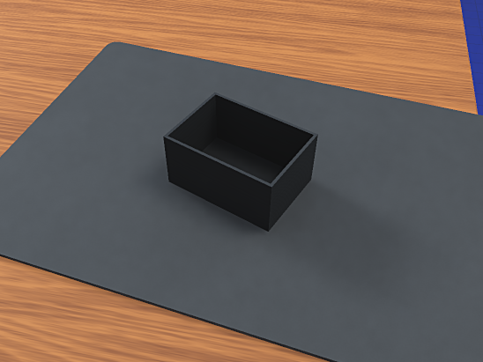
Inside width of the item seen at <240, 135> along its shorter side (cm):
5.0 centimetres
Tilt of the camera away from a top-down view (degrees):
45°
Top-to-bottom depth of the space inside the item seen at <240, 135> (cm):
3.7 centimetres
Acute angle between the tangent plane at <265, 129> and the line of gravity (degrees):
0°
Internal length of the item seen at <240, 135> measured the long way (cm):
7.3 centimetres
